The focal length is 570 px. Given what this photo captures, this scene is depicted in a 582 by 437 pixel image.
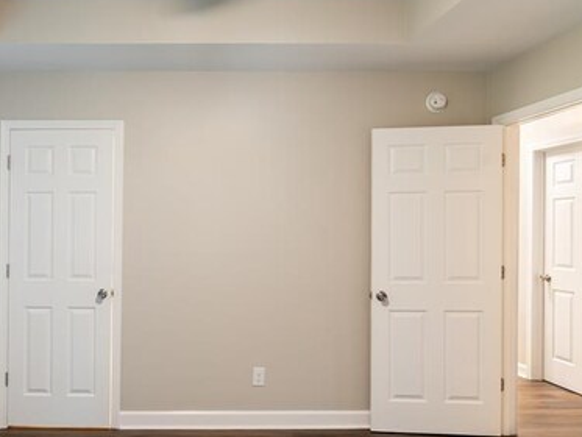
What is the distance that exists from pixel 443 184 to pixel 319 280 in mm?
1046

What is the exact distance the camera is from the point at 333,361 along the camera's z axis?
3.92 metres

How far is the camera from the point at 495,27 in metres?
3.15

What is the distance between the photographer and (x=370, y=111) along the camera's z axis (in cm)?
398

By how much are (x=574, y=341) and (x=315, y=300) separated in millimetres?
2554

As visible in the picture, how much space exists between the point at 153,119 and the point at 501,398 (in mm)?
2968

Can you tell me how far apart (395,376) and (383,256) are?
2.64 ft

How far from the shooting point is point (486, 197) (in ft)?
12.2

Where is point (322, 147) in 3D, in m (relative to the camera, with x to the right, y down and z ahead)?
(0.21, -0.48, 3.97)

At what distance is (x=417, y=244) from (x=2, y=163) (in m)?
2.82

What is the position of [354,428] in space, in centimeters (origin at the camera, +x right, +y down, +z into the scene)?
(44, 143, 386)

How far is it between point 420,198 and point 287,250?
95cm

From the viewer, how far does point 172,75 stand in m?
3.94

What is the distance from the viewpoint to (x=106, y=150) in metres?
3.91

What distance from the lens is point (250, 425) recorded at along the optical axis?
3.87 m

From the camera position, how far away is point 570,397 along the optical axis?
4688 mm

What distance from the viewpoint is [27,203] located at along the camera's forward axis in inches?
153

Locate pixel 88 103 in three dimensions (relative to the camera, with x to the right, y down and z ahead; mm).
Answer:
(-1364, -768, 3927)
